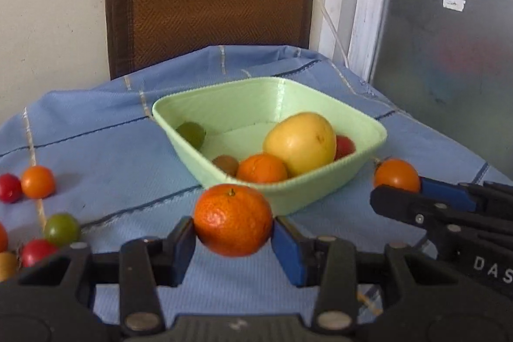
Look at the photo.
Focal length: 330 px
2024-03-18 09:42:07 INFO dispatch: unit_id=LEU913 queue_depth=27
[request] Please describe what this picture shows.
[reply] A black gripper holds an orange citrus fruit in front of a pale green bowl of fruit on a table covered with a blue cloth, with more small round fruits lying around it.
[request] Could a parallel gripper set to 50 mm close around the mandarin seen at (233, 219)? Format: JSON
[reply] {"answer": true}
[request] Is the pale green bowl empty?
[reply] No, the bowl contains several pieces of fruit.
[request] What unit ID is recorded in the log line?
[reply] The recorded unit ID is LEU913.
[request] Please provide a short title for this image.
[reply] Gripper Holding an Orange Fruit
